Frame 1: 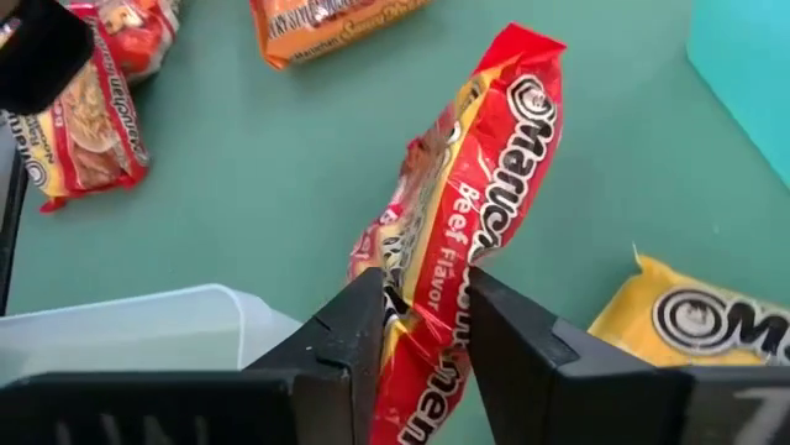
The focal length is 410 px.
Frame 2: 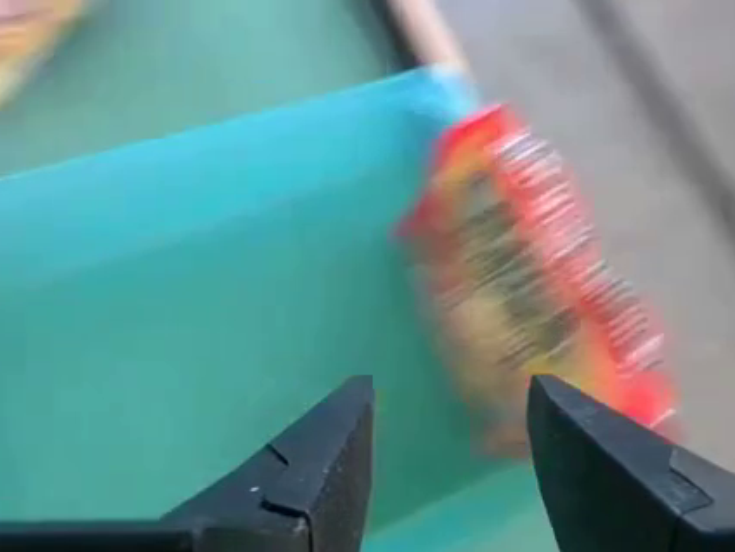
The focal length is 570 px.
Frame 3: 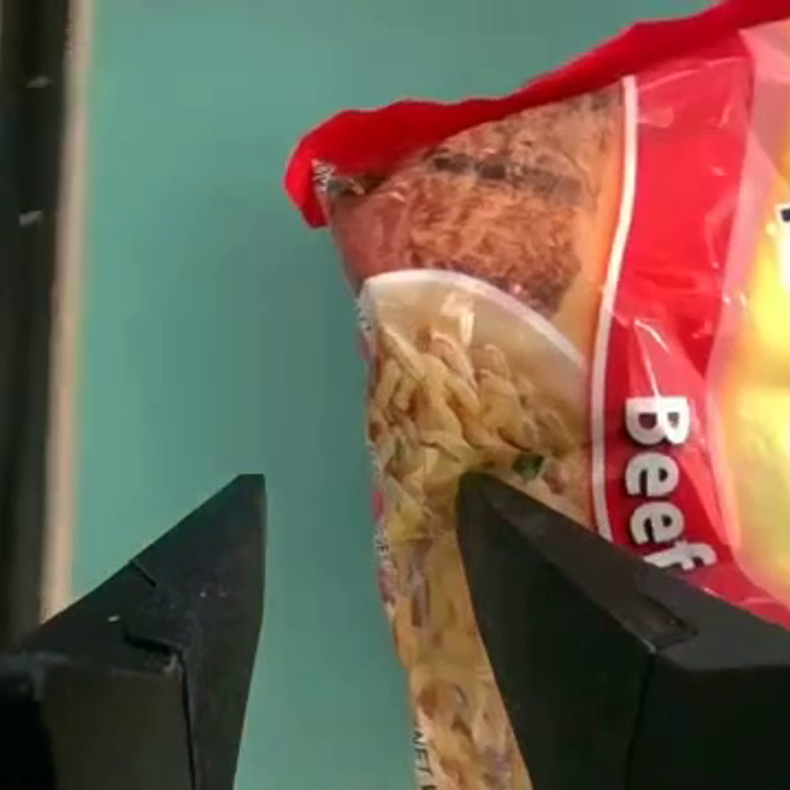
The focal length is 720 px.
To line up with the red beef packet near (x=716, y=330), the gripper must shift right.
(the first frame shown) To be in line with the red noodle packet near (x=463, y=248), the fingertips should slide 0.6 cm to the right.
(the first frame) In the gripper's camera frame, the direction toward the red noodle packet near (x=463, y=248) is up.
